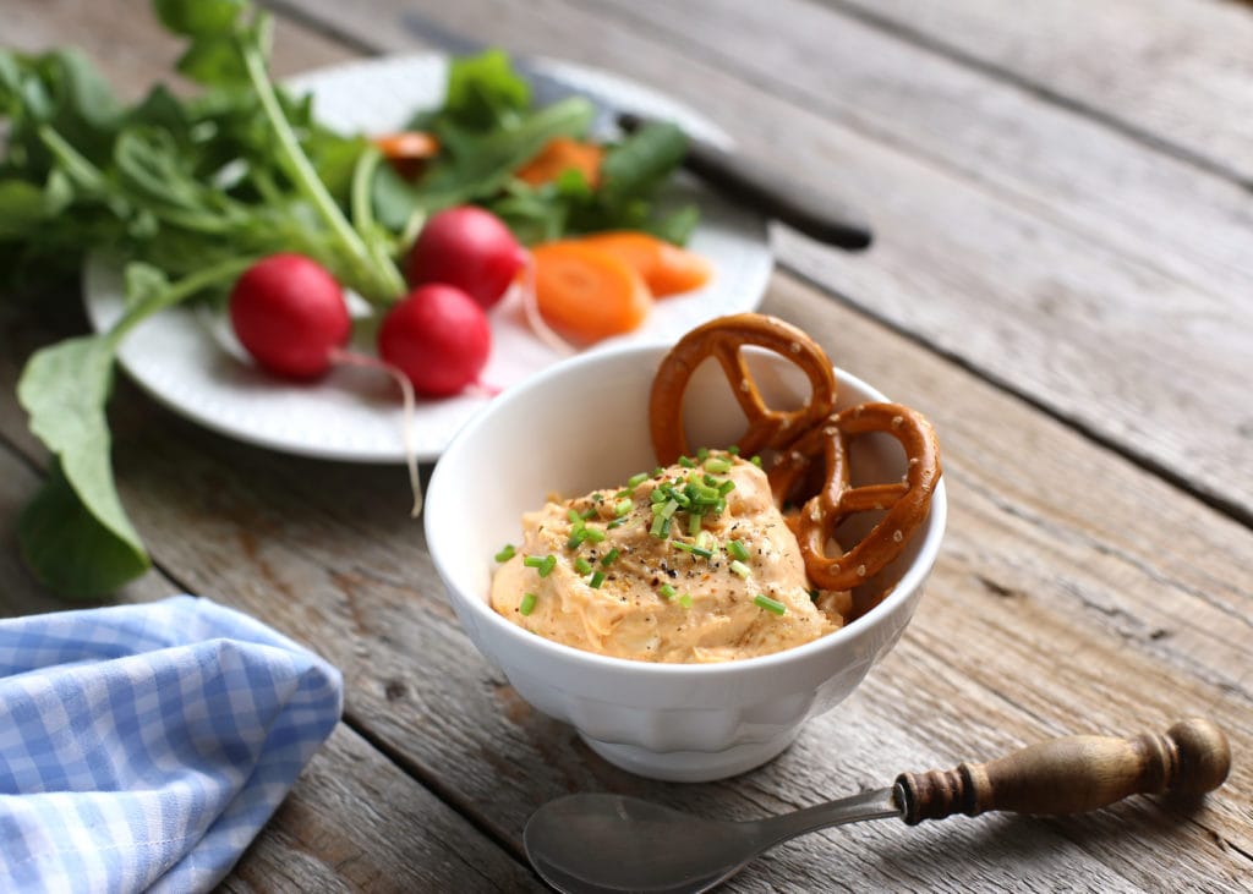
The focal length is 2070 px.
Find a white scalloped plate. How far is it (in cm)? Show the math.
Location: (370, 396)
Edge pixels: (145, 385), (755, 215)
Span in the image = sqrt((755 - 145)**2 + (385 - 215)**2) = 633 px
Physical span ~ 17.8 cm
Depth = focal length * physical span / span in the image = 2070 * 17.8 / 633 = 58.2 cm
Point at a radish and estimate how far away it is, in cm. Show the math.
Location: (308, 332)
Edge pixels: (249, 269), (421, 510)
Span in the image = sqrt((421 - 249)**2 + (510 - 269)**2) = 296 px
Physical span ~ 8.1 cm
Depth = focal length * physical span / span in the image = 2070 * 8.1 / 296 = 56.6 cm
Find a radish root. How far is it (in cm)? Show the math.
Location: (406, 415)
Edge pixels: (367, 355), (421, 514)
Span in the image = sqrt((421 - 367)**2 + (514 - 355)**2) = 168 px
Physical span ~ 4.5 cm
Depth = focal length * physical span / span in the image = 2070 * 4.5 / 168 = 55.4 cm
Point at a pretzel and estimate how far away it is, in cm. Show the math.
Location: (859, 497)
Edge pixels: (816, 585), (899, 405)
Span in the image = sqrt((899 - 816)**2 + (585 - 405)**2) = 198 px
Physical span ~ 4.3 cm
Depth = focal length * physical span / span in the image = 2070 * 4.3 / 198 = 45.0 cm
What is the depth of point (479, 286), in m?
0.595
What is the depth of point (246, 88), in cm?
63.0
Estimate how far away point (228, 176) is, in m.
0.638
